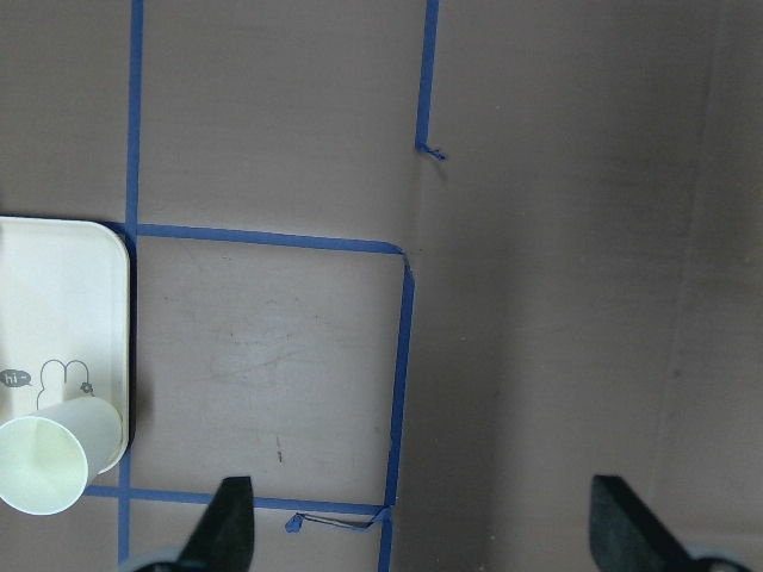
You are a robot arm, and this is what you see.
**Would the horizontal pixel coordinate of the centre be smaller than that of the white cup?**
no

**Turn this picture through a half turn: is the white cup then on the right or left of it?**
right

